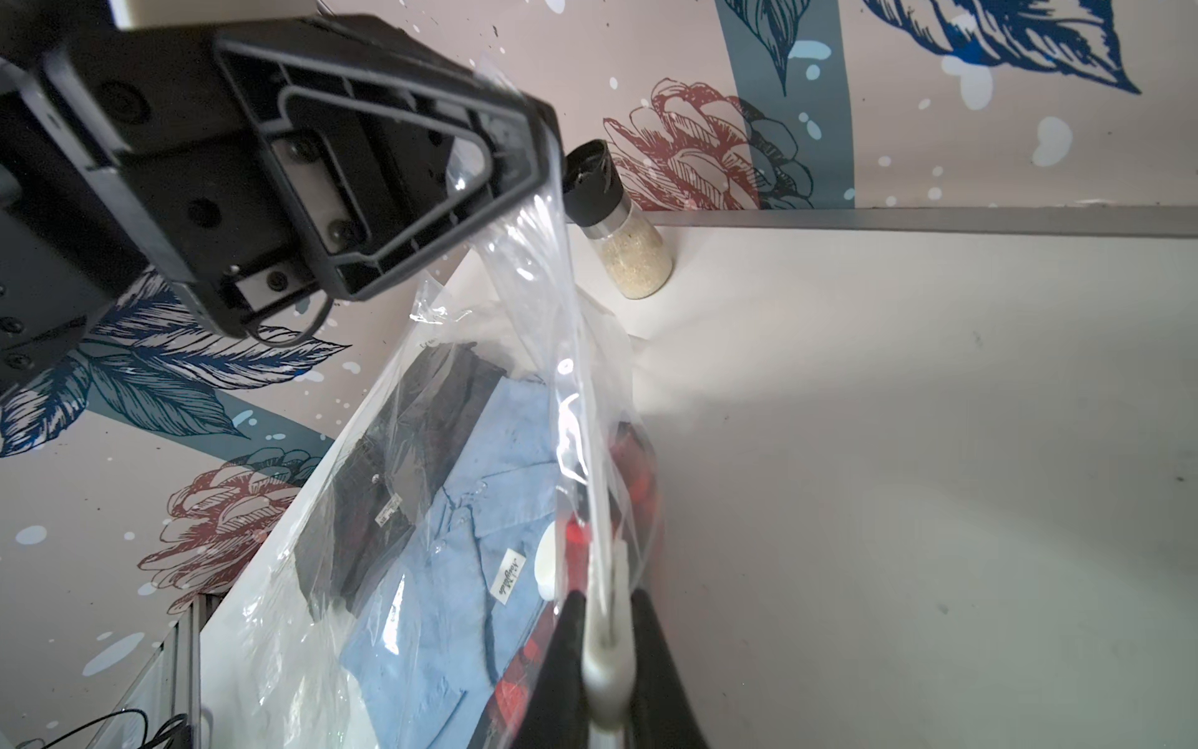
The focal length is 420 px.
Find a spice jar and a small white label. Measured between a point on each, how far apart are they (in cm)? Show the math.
Spice jar: pixel (626, 240), depth ~ 37.4 cm
Small white label: pixel (513, 560), depth ~ 29.1 cm
Offset in the image plane ~ 24.5 cm
Depth offset = 37.4 - 29.1 = 8.3 cm
Total distance = sqrt(offset in the image plane**2 + depth offset**2) = sqrt(24.5**2 + 8.3**2) = 25.9 cm
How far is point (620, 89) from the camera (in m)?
0.43
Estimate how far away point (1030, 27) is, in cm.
24.5
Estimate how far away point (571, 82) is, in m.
0.46
